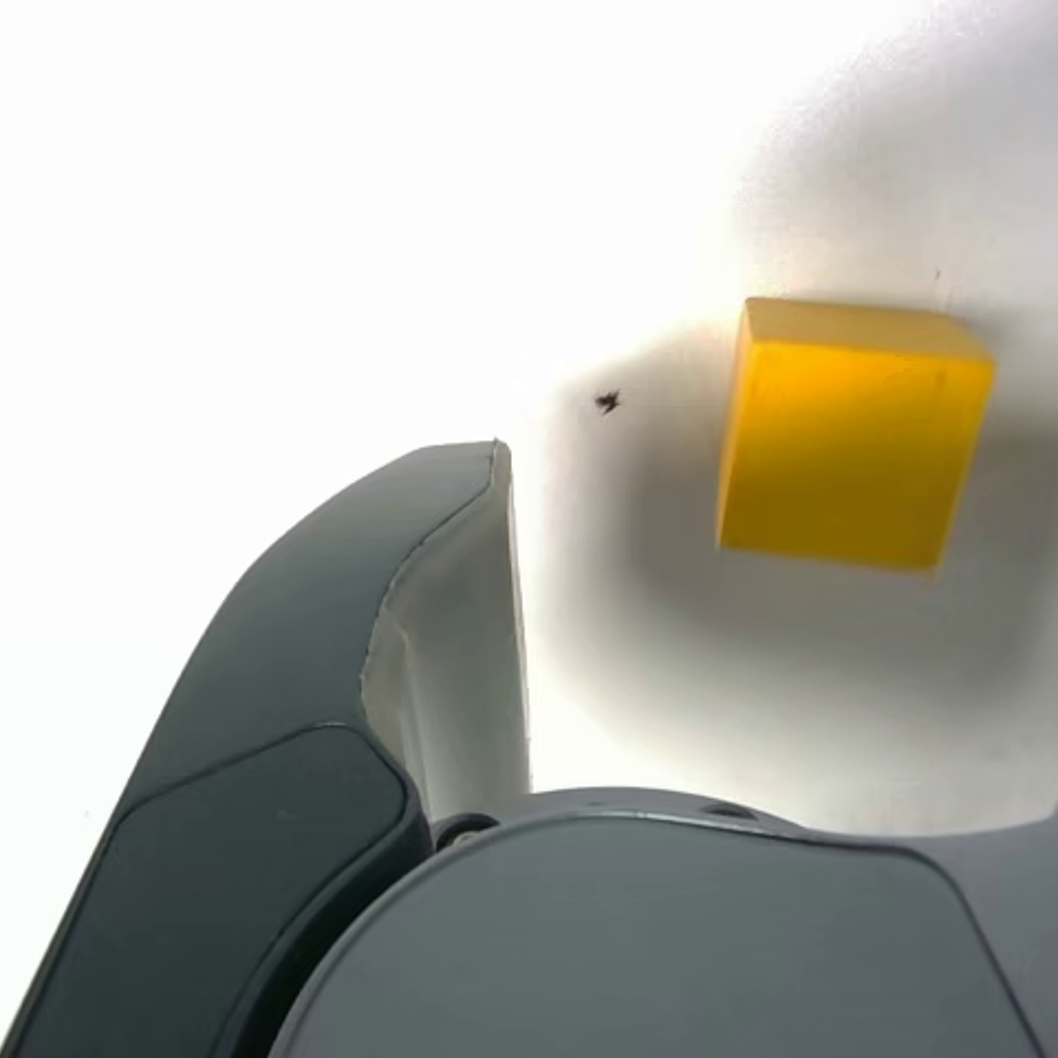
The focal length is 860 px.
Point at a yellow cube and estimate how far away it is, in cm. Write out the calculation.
Pixel: (856, 435)
Edge pixels: (730, 416), (975, 449)
Apparent size = sqrt((975 - 730)^2 + (449 - 416)^2) = 247 px
True size ≈ 4.1 cm
Depth = focal length * true size / apparent size = 860 * 4.1 / 247 = 14.3 cm
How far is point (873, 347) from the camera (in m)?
0.14
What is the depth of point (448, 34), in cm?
17.0
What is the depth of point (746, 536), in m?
0.16
